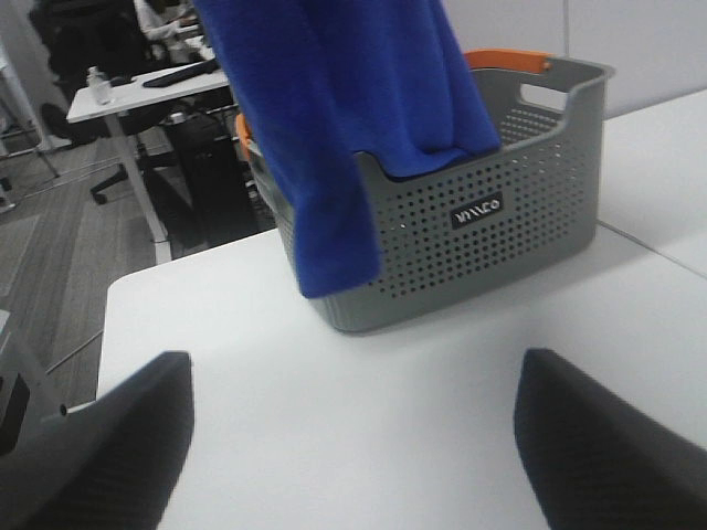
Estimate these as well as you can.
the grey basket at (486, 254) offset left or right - Right by 117 mm
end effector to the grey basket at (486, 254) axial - 321 mm
